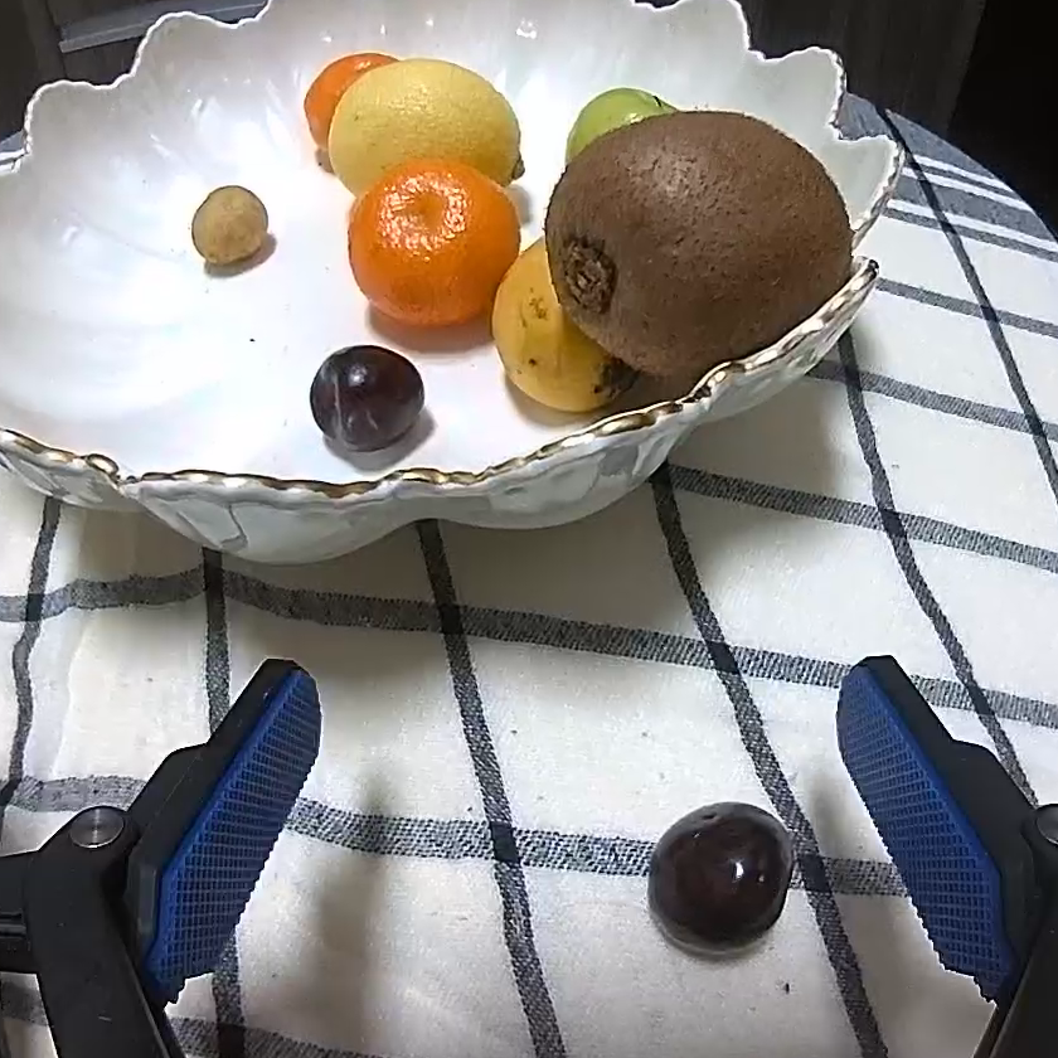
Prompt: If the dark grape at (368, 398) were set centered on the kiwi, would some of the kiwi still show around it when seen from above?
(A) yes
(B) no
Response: A

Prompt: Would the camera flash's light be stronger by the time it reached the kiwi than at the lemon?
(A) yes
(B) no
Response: A

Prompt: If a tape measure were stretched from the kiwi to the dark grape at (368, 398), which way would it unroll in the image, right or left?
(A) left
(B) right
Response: A

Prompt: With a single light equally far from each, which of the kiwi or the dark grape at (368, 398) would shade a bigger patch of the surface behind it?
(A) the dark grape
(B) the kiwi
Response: B

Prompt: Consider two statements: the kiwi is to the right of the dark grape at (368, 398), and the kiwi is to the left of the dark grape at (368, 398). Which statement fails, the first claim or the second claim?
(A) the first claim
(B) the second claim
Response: B

